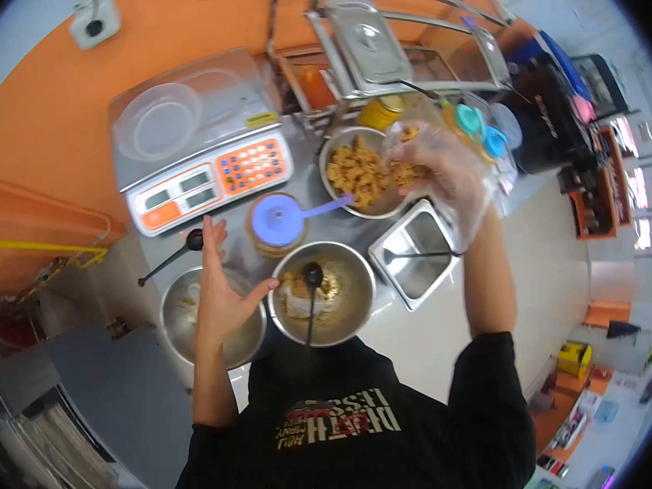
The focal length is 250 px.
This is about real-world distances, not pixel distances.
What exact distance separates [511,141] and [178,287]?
931 millimetres

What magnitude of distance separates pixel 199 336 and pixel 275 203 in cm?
20.2

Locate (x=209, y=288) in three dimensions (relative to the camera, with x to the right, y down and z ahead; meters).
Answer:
(-0.145, 0.055, 0.287)

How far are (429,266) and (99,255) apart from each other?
1361mm

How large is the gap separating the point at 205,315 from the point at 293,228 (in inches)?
6.33

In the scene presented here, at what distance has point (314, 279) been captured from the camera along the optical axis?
49.4 cm

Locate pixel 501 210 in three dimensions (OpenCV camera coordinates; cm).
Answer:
(61.7, -11.8, 71.5)

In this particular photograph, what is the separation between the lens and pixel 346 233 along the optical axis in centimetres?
58.5

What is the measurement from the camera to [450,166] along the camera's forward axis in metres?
0.233

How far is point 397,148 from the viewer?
258mm

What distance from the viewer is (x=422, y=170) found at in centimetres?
28.7

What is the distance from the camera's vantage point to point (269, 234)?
283mm

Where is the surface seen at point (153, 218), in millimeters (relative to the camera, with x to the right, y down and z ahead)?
(-321, -49, 385)

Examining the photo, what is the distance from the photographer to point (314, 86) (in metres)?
0.507

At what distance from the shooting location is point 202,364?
285 mm

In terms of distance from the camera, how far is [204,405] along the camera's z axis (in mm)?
284

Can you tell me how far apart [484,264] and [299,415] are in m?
0.294
